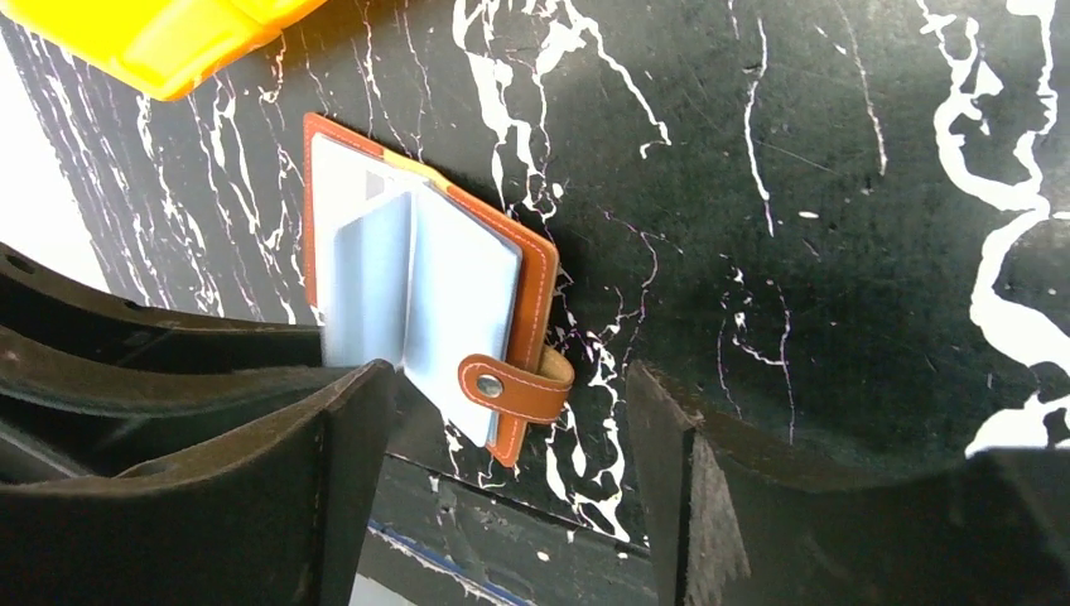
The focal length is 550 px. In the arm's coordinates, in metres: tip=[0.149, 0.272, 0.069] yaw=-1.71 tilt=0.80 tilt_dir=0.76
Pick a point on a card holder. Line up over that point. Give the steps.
Card holder: pixel (521, 384)
Spot straight below the gripper: (613, 308)
Gap right in the image ≈ -0.016 m
Gap up in the image ≈ -0.021 m
Image right, in the arm's axes = (cos(yaw), sin(yaw)) = (cos(-1.71), sin(-1.71)) = (-0.139, -0.990)
Image up, in the arm's axes = (-sin(yaw), cos(yaw)) = (0.990, -0.139)
Move = gap right × image right + gap up × image up = -0.016 × (-0.139, -0.990) + (-0.021) × (0.990, -0.139) = (-0.019, 0.019) m
Goal = tip + move = (0.149, 0.272) + (-0.019, 0.019) = (0.130, 0.291) m
Distance to move = √((-0.019)² + 0.019²) = 0.027 m
Lined up before moving (within 0.02 m)? 0.027 ≥ 0.02, so no
